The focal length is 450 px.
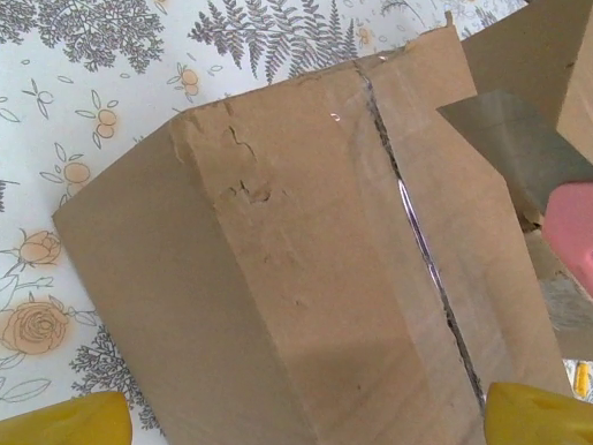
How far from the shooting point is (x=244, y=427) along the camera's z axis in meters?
0.15

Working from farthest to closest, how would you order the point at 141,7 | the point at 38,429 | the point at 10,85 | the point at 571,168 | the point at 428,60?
1. the point at 141,7
2. the point at 10,85
3. the point at 428,60
4. the point at 571,168
5. the point at 38,429

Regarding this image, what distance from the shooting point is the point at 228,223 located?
107 millimetres

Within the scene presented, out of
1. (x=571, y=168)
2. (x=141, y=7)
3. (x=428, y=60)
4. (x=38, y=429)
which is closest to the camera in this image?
(x=38, y=429)

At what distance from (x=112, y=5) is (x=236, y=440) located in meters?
0.25

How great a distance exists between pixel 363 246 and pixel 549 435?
0.239 feet

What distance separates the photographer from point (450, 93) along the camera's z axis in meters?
0.17

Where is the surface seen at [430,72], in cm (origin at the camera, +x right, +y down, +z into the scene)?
(4.9, -5.5, 16.6)

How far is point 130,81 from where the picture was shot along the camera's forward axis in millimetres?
268

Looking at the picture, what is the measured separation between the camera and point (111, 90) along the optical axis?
0.855ft

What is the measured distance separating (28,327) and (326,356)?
0.17 meters

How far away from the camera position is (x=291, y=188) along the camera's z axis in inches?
4.71

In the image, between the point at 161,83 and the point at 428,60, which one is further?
the point at 161,83

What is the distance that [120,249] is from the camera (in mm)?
168

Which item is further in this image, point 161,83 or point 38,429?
point 161,83

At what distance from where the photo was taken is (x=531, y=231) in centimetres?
20.9

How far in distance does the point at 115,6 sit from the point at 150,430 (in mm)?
247

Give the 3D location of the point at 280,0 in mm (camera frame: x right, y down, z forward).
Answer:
(-12, -167, 346)

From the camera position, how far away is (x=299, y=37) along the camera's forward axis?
0.35 meters

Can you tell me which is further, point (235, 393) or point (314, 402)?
point (235, 393)

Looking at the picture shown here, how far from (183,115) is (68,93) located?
7.07 inches

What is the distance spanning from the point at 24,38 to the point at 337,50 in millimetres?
229

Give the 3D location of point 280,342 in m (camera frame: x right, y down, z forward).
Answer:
(-0.004, 0.030, 0.111)
